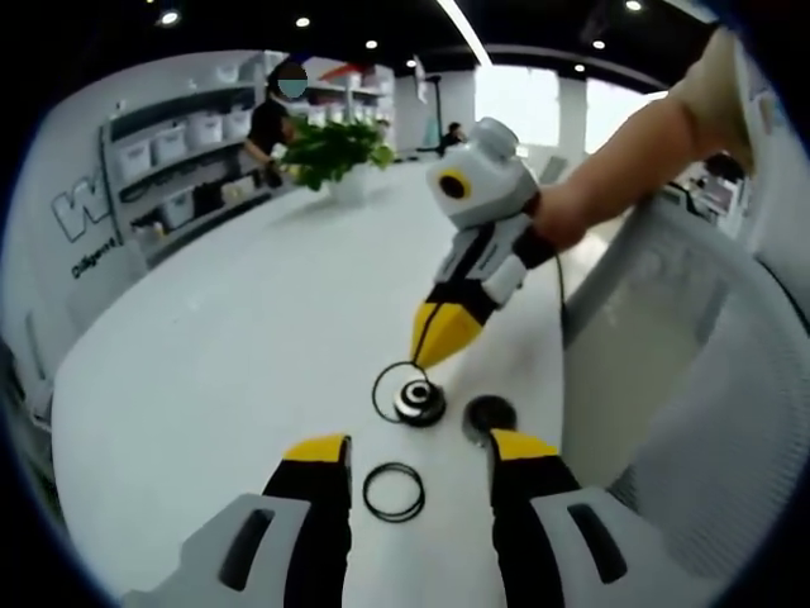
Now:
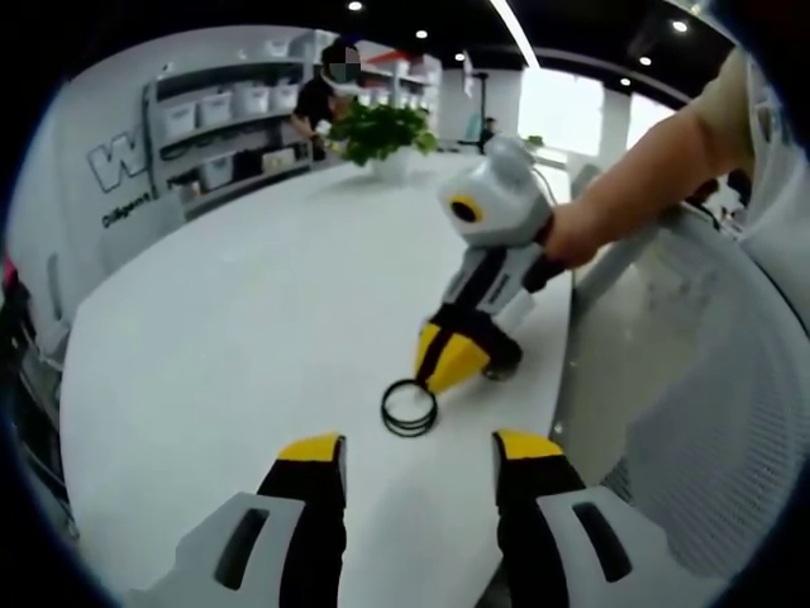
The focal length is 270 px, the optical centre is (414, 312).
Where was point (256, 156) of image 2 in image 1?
[215, 188]
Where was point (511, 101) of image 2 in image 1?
[467, 102]
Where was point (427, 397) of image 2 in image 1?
[410, 479]
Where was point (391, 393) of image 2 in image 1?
[370, 479]
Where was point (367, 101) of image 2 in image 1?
[322, 119]
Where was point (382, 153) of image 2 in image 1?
[337, 174]
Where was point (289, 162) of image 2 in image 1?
[249, 191]
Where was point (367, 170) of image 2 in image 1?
[324, 193]
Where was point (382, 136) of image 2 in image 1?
[334, 156]
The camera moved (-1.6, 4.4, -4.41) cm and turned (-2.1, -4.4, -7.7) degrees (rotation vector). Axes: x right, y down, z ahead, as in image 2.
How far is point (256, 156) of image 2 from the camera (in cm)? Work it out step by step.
In image 1: (215, 188)
Lens distortion: too large to triangulate
Depth by eye: about 172.5 cm
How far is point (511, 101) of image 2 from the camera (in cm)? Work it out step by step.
In image 1: (467, 102)
Lens distortion: too large to triangulate
Depth by eye: about 336.0 cm
